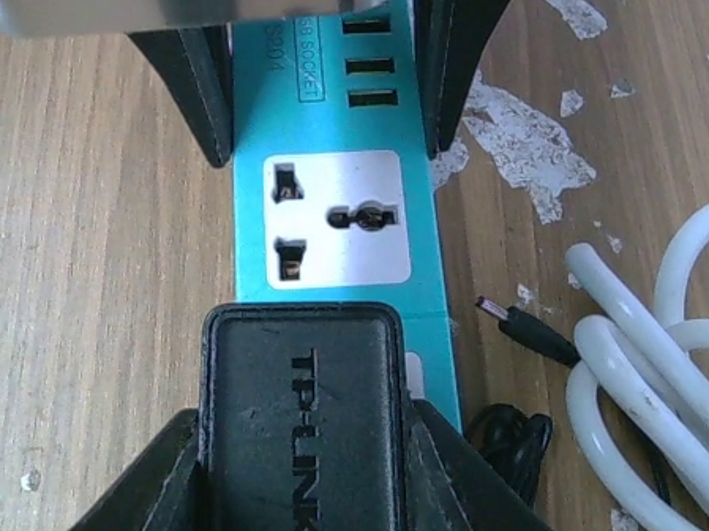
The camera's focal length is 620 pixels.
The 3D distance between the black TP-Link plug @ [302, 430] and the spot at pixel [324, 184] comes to 8 centimetres.
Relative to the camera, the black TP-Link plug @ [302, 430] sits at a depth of 8 centimetres.
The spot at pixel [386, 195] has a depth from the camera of 15 centimetres.
